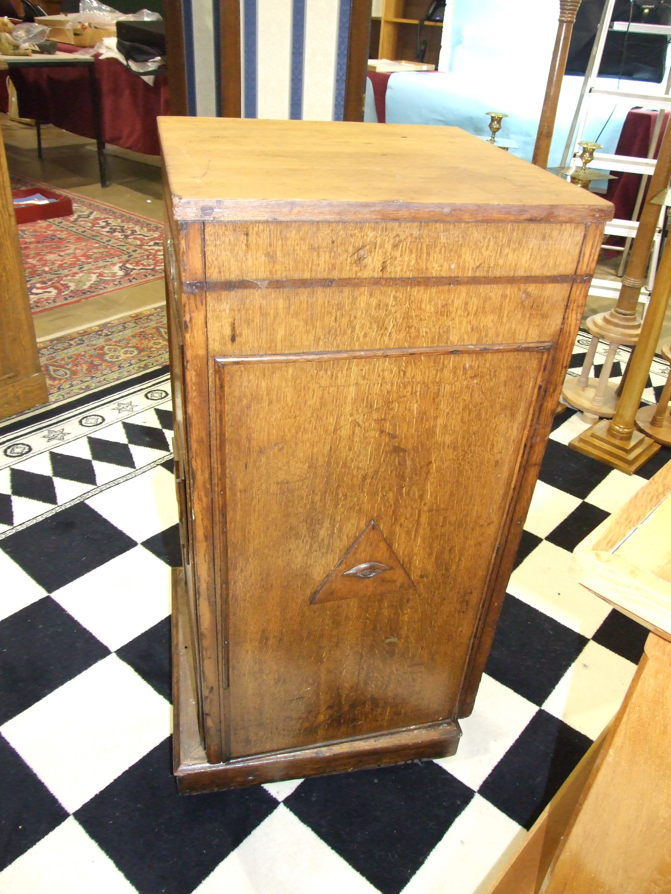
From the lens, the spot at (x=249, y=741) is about 1.43 m away.
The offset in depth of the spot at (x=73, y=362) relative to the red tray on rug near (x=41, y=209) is -1.07 m.
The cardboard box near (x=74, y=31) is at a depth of 4.56 m.
